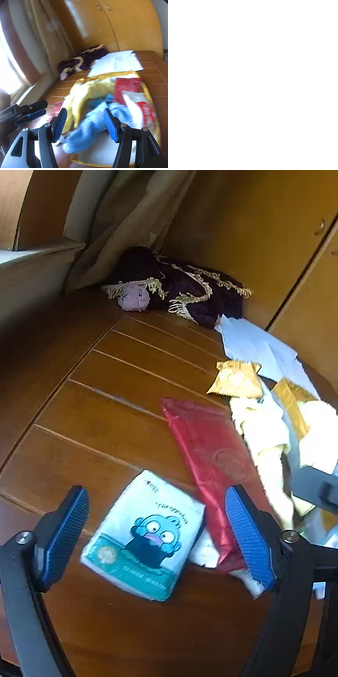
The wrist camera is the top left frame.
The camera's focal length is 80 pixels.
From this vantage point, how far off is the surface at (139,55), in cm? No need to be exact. 41
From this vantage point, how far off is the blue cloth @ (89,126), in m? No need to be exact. 0.15
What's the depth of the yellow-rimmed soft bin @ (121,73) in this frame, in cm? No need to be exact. 28
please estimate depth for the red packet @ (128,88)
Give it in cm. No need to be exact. 20
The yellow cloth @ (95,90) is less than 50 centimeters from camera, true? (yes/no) yes
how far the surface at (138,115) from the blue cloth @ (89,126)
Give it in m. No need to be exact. 0.10
